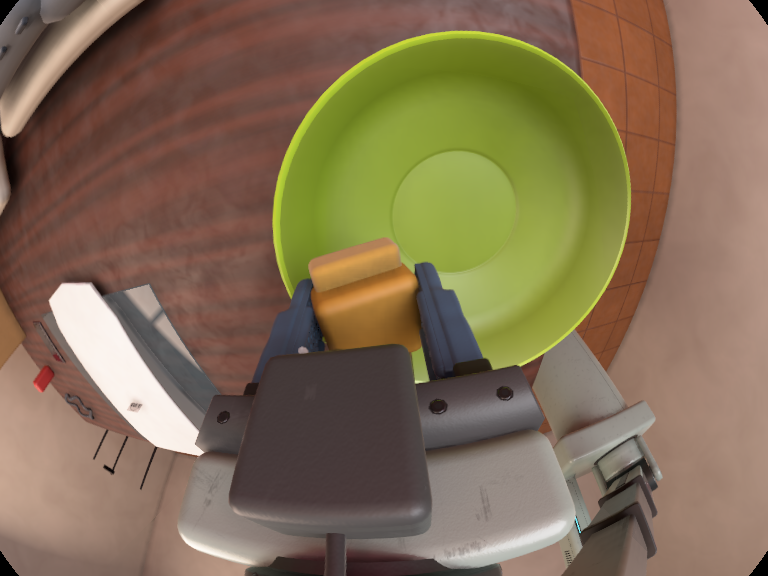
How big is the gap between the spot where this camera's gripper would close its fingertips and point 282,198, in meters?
0.09

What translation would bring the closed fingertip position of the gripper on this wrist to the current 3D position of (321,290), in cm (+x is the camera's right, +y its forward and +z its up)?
(-2.0, -2.8, 0.1)

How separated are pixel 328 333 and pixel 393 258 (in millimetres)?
47

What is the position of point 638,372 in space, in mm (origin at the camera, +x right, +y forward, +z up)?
(1846, 1373, -613)

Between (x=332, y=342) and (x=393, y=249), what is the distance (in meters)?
0.05

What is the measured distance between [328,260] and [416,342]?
0.214ft

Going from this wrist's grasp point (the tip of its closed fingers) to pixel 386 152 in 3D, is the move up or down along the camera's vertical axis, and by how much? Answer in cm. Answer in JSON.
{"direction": "up", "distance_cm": 12.0}

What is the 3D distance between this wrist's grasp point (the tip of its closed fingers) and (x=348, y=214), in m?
0.12

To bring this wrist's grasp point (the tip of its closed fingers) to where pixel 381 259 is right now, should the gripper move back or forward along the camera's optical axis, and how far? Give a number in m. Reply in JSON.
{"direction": "back", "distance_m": 0.025}

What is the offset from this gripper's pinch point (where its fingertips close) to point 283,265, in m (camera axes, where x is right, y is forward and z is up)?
(-0.067, 0.043, 0.019)

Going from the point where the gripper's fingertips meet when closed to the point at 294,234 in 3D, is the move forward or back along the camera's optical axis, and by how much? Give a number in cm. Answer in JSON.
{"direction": "forward", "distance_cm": 4.8}

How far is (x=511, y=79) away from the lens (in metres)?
0.16

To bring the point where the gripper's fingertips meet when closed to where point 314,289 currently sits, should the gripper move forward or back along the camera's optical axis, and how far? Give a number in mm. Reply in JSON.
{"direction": "back", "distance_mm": 23}

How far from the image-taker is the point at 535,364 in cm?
42.3

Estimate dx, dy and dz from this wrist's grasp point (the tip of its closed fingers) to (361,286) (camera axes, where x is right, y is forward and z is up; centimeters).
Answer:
(-0.1, -2.9, 0.3)

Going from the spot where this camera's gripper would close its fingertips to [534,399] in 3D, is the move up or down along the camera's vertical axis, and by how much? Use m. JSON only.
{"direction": "down", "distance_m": 0.026}

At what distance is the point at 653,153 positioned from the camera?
84.9 cm

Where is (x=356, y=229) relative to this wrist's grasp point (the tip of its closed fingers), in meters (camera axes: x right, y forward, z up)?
(-0.017, 0.103, 0.057)

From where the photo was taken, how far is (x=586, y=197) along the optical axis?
223mm

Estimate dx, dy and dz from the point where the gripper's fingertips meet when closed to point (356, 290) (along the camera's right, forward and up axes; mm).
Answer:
(-3, -31, 1)
